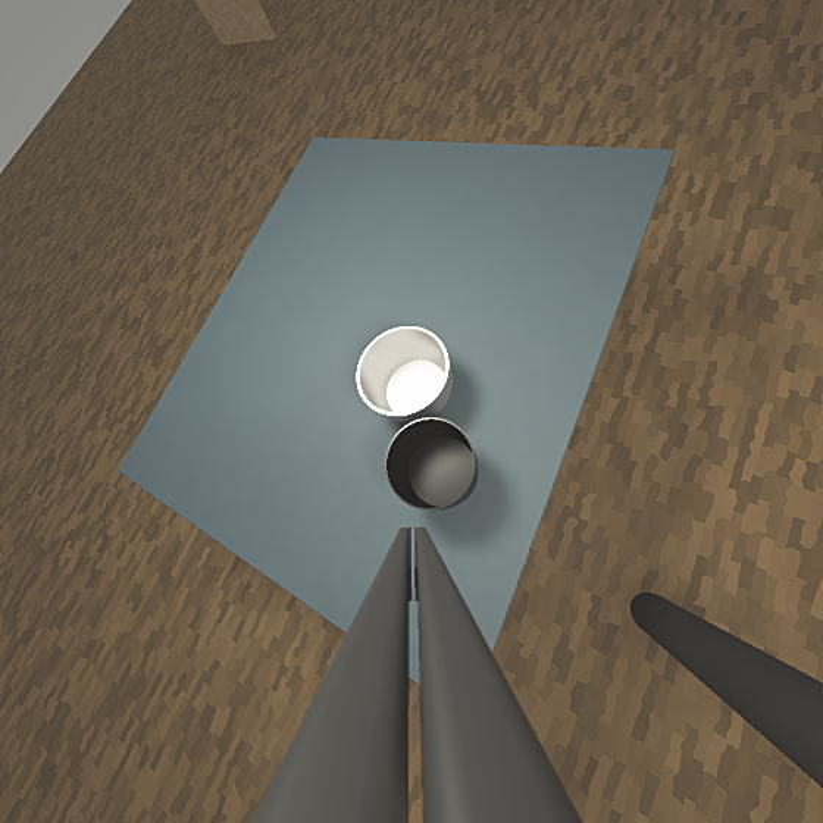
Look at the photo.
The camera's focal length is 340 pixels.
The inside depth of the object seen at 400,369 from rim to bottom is 2.8 inches.
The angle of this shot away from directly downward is 24 degrees.
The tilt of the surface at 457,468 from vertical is 90 degrees.
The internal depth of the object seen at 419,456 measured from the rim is 2.9 inches.
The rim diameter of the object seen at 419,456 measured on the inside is 3.9 inches.
